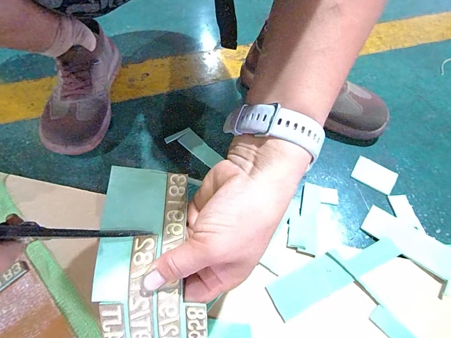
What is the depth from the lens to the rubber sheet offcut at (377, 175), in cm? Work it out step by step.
Edges: (354, 165), (394, 185)
Real size across the view ≈ 6.3 cm
Size in the image = √((394 - 354)² + (185 - 165)²) = 45 px
Focal length ≈ 250 px
Depth = focal length · real size / size in the image = 250 · 6.3 / 45 = 35.0 cm
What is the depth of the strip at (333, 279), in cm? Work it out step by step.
Edges: (275, 307), (390, 240)
Real size across the view ≈ 14.9 cm
Size in the image = √((390 - 275)² + (307 - 240)²) = 133 px
Depth = focal length · real size / size in the image = 250 · 14.9 / 133 = 28.0 cm
